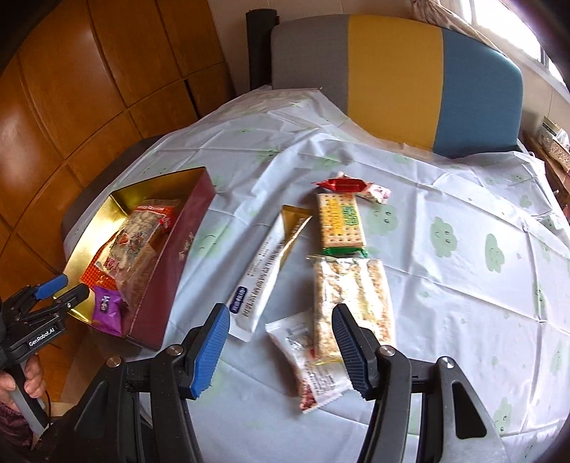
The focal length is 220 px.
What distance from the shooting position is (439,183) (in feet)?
0.933

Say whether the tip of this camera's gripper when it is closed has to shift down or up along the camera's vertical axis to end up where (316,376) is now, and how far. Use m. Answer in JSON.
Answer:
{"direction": "down", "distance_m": 0.071}

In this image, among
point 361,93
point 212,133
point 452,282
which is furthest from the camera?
point 361,93

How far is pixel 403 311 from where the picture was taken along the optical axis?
193mm

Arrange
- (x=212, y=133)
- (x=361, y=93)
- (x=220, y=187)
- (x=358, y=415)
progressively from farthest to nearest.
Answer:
(x=361, y=93), (x=212, y=133), (x=220, y=187), (x=358, y=415)

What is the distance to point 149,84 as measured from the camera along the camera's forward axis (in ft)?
2.342

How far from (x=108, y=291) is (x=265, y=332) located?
22.6 cm

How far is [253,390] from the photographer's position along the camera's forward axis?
0.171 metres

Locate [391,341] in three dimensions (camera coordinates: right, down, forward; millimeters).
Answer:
(97, 80, 161)

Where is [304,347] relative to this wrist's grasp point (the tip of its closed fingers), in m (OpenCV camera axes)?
(0.020, 0.050, 0.050)

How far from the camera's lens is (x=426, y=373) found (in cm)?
6.3

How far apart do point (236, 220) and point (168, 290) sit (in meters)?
0.133

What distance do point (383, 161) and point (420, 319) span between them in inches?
10.54

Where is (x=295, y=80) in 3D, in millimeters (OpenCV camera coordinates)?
(70, -738, 751)

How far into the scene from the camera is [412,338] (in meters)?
0.175

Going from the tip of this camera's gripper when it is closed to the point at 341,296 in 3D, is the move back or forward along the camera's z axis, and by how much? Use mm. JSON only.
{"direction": "forward", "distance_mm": 59}

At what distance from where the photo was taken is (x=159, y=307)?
20.9 centimetres

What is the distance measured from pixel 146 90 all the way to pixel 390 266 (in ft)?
4.042

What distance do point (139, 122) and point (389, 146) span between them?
1.124 metres

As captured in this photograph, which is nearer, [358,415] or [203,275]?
[358,415]

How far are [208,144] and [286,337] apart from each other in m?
0.477

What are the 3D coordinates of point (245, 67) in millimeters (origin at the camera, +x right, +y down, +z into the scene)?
(-220, -1166, 1033)

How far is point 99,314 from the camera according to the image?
0.207 m

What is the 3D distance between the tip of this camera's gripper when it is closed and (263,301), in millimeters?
86

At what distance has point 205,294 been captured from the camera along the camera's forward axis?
0.242 meters

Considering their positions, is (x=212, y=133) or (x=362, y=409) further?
(x=212, y=133)

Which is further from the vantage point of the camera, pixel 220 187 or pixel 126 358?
pixel 220 187
